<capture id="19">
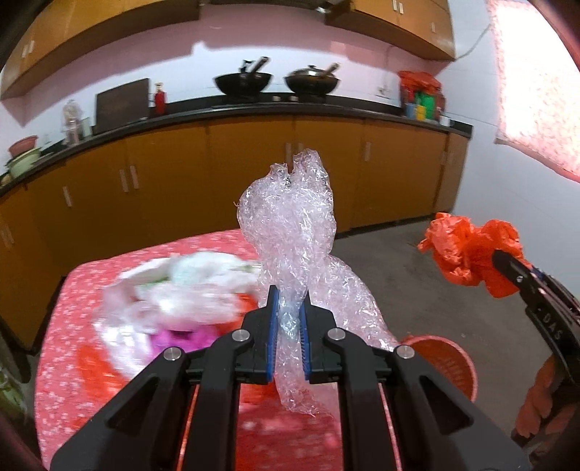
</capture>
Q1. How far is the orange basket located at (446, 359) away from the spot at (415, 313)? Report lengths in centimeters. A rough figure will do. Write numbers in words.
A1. Forty-two centimetres

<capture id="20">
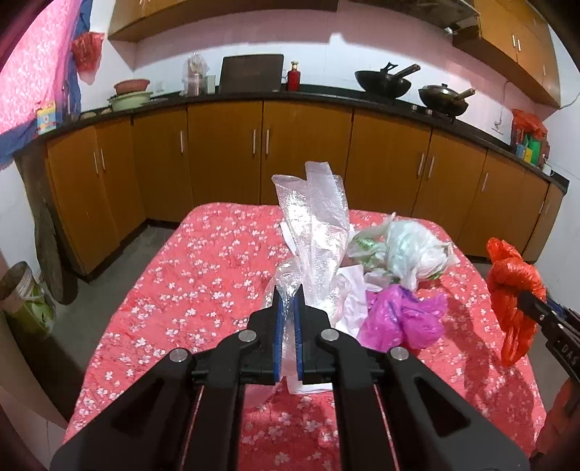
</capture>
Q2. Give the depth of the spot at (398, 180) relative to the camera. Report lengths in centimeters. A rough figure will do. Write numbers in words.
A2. Ninety-three centimetres

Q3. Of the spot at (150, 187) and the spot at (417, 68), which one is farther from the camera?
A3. The spot at (150, 187)

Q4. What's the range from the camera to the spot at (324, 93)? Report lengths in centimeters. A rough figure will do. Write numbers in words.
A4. One hundred twenty centimetres

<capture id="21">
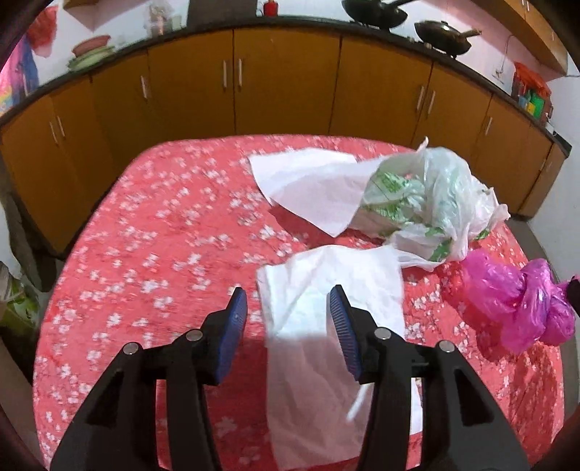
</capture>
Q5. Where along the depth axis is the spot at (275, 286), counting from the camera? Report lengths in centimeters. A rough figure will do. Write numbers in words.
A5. Fourteen centimetres

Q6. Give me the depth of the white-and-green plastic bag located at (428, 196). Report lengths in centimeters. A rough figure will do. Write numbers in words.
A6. Thirteen centimetres

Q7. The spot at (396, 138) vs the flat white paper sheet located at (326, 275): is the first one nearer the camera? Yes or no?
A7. No

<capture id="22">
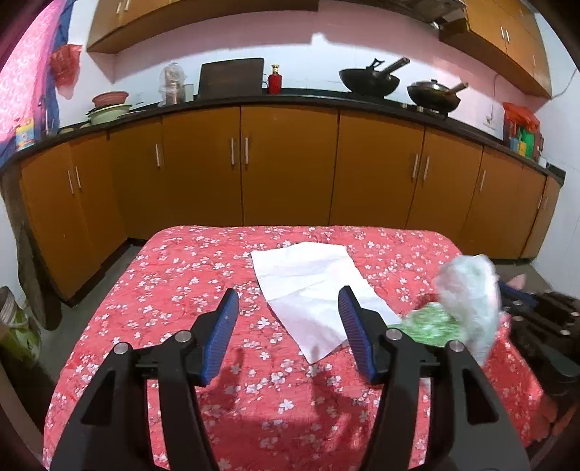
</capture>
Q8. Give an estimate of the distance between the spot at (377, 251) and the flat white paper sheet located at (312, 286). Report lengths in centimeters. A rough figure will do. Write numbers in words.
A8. Fourteen centimetres

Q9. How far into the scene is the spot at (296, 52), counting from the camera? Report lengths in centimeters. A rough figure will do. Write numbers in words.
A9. One hundred three centimetres

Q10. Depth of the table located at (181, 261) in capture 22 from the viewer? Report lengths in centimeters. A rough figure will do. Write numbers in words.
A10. Twenty-eight centimetres

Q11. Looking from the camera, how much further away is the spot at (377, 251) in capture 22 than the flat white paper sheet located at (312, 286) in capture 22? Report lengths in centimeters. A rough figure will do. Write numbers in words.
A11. Eight centimetres

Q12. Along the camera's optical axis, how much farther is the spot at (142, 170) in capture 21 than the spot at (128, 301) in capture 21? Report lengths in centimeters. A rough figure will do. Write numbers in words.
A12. Eleven centimetres

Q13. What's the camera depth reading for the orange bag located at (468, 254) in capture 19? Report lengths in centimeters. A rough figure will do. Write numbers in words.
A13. Fourteen centimetres

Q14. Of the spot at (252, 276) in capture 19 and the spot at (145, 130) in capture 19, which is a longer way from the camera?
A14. The spot at (145, 130) in capture 19

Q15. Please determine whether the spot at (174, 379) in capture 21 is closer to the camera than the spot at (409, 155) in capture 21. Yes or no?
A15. Yes

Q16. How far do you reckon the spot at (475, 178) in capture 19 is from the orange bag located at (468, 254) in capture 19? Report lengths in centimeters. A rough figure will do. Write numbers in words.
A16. One hundred eighty-five centimetres

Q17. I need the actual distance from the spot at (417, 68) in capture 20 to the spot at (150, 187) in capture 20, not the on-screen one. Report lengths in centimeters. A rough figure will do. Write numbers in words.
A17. One hundred forty-five centimetres

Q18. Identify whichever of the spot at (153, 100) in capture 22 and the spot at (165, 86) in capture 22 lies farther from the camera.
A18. The spot at (153, 100) in capture 22

